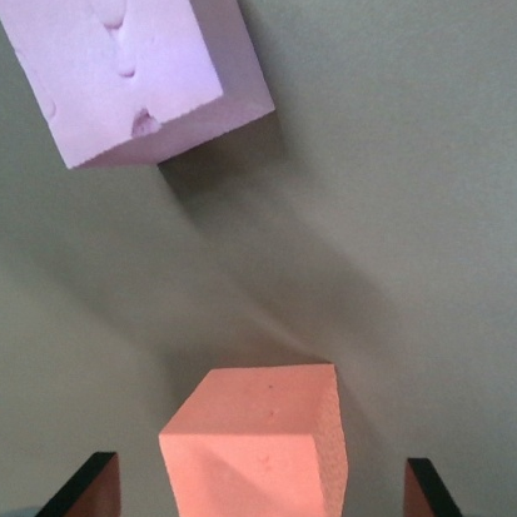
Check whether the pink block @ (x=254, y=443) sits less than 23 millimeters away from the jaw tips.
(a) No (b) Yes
(b)
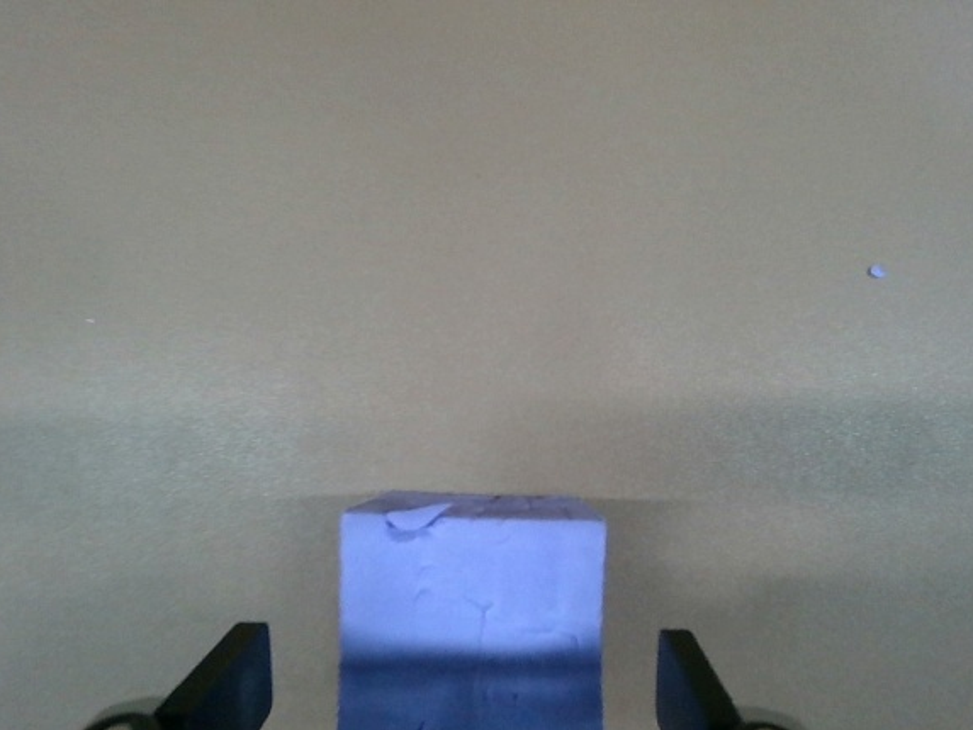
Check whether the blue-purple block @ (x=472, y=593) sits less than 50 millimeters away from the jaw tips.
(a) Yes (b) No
(a)
